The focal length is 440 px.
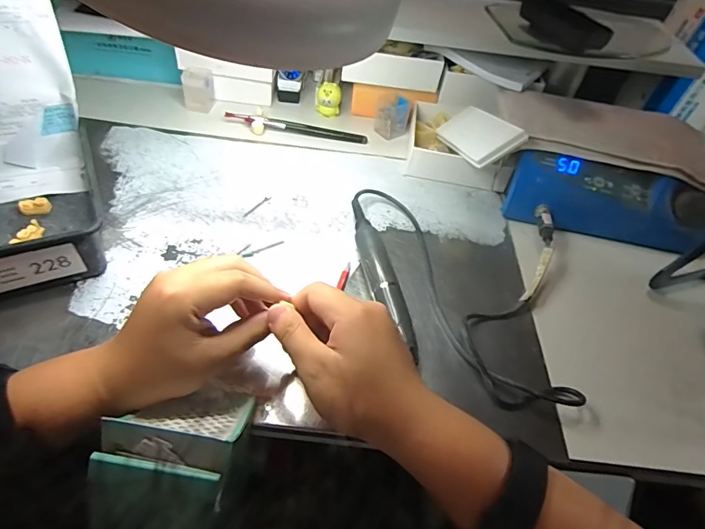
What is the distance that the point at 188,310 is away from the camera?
282mm

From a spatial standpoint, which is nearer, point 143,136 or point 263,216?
point 263,216

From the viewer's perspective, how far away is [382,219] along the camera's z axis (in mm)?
508

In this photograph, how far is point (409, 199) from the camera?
1.754 ft

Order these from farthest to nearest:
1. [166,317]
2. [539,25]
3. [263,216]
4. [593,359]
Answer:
[539,25] > [263,216] > [593,359] > [166,317]

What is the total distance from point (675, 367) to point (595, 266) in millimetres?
130

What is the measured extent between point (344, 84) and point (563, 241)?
0.37 metres

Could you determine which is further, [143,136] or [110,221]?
[143,136]

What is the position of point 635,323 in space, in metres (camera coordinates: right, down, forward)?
(0.279, 0.058, 0.451)

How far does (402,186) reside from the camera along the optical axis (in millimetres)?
549

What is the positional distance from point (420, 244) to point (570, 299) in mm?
161

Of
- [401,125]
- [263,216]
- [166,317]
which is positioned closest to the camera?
[166,317]

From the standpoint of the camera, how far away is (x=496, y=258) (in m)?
0.49

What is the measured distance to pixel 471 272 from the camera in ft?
1.55

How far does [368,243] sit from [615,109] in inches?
15.37

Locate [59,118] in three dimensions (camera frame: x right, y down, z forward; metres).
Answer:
(-0.299, -0.149, 0.441)

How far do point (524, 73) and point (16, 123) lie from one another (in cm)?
58.7

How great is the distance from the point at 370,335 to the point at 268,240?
0.722 feet

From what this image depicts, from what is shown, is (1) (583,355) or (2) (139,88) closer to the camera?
(1) (583,355)

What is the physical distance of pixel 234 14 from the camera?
0.22m

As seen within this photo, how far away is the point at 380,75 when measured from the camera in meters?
0.62

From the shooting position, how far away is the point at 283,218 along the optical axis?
19.41 inches

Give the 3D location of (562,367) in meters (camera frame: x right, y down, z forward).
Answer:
(0.188, 0.092, 0.406)
